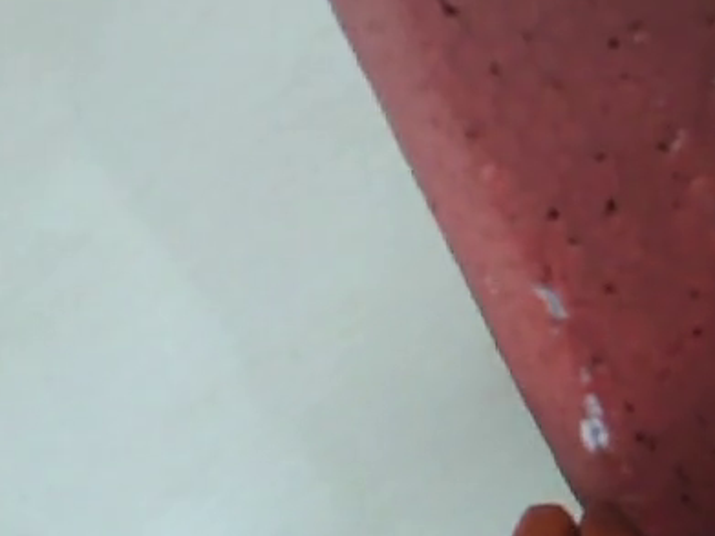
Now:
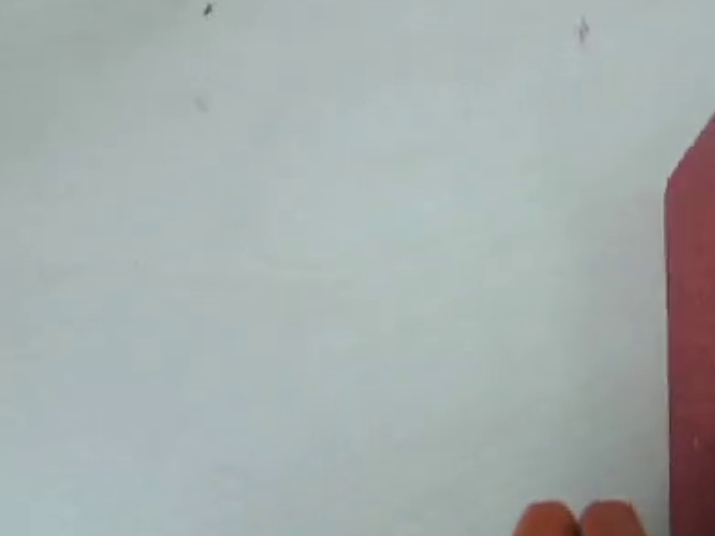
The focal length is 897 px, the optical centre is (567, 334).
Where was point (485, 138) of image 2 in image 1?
[61, 101]
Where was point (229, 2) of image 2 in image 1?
out of view
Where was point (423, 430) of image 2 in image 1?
[99, 447]
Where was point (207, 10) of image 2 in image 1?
out of view
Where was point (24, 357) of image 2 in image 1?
out of view
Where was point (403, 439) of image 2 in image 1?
[79, 464]
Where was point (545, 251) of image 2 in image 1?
[174, 207]
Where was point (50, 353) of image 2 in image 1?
out of view
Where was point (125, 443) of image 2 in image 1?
out of view
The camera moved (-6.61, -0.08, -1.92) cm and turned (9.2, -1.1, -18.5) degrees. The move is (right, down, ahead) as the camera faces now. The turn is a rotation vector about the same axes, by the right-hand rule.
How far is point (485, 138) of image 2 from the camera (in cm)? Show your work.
Same point in image 1: (61, 101)
Lens distortion: small
With the camera's turn undone = (61, 101) rotated by (-9.2, 1.1, 18.5) degrees = (175, 112)
Disparity in x = 175 − 485 = -310 px
Pixels from centre = 175 − 567 = -392 px
Depth = (focal length × move right − pixels from centre × move ahead) / disparity = (897 × (-6.61) − (-392) × (-1.92)) / (-310) = (-5929.17 − 752.64) / (-310) = -6681.81 / (-310) = 21.6 cm
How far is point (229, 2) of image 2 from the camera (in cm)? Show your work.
Same point in image 1: out of view, so can't triangulate
Depth by eye ≈ 21.5 cm
